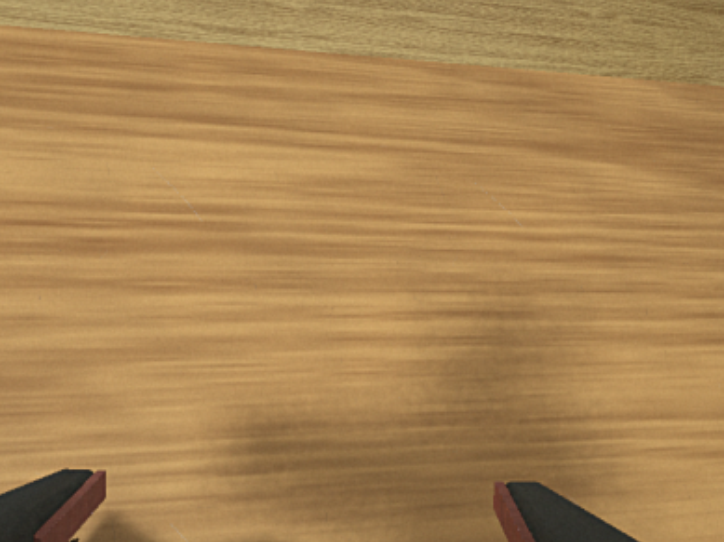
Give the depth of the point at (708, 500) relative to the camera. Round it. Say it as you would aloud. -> Thirty-seven centimetres.
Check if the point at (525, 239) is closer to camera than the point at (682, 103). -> Yes.
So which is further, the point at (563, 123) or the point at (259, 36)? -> The point at (259, 36).
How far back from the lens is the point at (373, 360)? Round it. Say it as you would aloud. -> Thirty-six centimetres.
